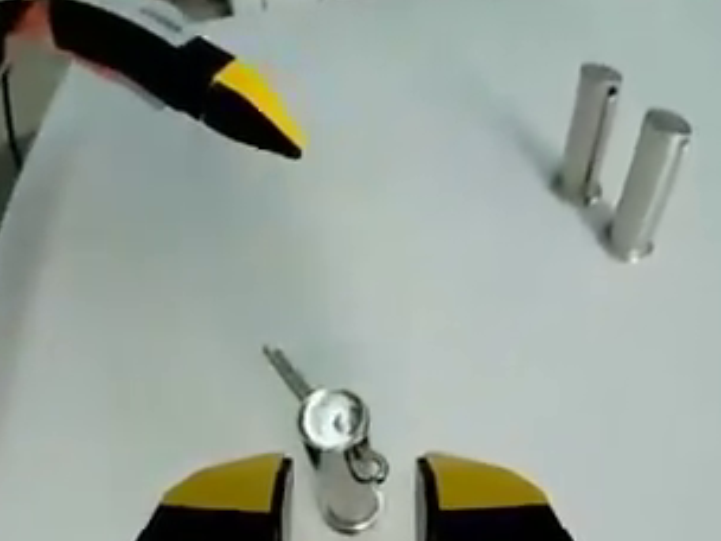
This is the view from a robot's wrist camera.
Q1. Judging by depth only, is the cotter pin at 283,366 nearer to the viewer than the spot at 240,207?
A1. yes

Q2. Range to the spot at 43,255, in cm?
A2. 21.8 centimetres

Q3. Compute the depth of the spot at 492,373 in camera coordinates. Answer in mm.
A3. 165 millimetres

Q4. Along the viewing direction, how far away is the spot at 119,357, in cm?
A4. 17.5 centimetres

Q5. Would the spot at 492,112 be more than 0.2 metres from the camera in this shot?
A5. yes

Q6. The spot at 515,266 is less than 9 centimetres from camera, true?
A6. no

